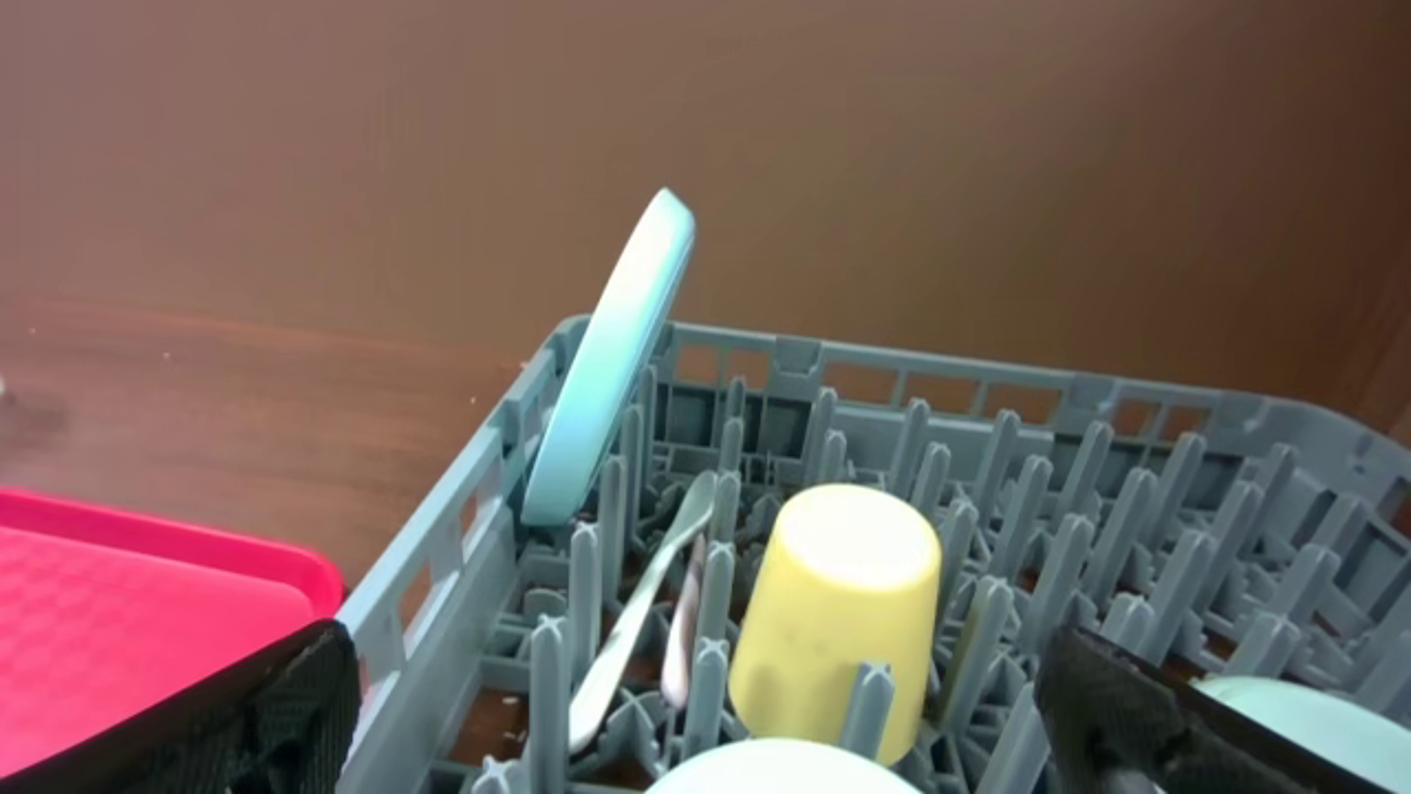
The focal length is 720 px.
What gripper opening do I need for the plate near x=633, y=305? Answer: 24mm
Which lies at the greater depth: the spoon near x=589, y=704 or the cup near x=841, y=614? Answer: The spoon
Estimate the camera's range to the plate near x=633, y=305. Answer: 283mm
